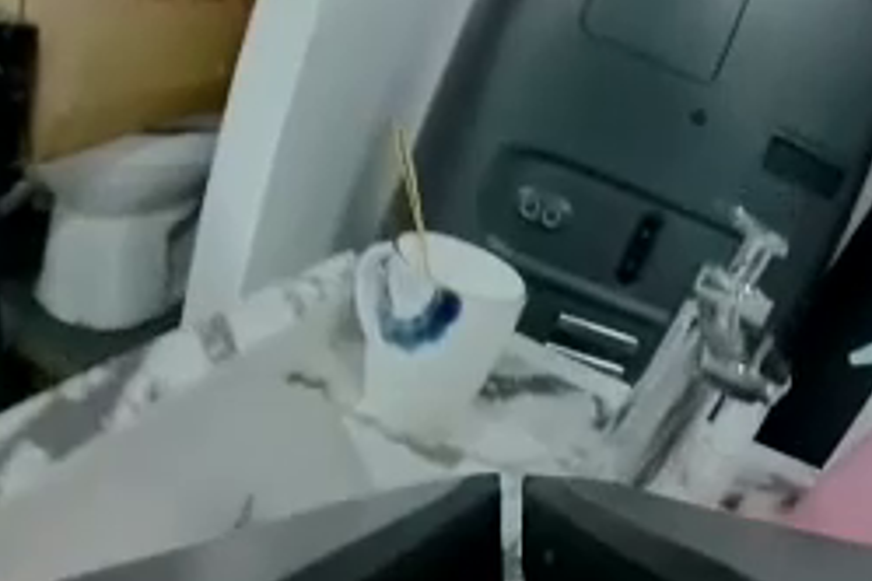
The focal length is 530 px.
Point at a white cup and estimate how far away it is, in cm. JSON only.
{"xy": [439, 334], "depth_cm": 24.8}
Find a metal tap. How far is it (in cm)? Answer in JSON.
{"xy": [712, 362], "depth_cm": 24.6}
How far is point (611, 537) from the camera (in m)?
0.080
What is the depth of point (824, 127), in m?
0.548
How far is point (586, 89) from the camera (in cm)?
54.4
